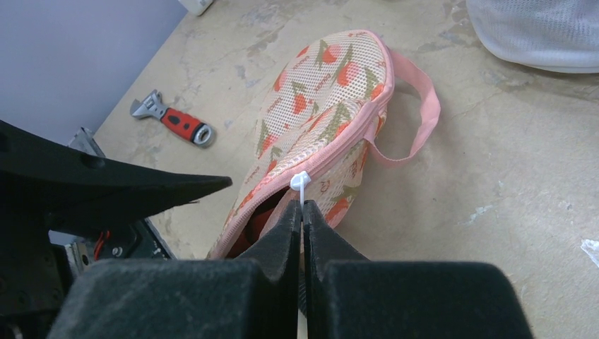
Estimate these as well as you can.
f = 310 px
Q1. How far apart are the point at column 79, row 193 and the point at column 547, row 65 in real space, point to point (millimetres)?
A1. It comes to 316 mm.

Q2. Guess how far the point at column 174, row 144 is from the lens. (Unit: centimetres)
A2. Maybe 48.2 cm.

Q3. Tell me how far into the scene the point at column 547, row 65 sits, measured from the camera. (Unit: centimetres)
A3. Close to 23.6 cm.

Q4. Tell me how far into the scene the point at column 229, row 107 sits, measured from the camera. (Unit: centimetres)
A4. That's 45.3 cm.

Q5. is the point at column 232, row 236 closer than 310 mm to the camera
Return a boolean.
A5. True

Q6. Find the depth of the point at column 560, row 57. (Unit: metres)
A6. Looks like 0.229 m.

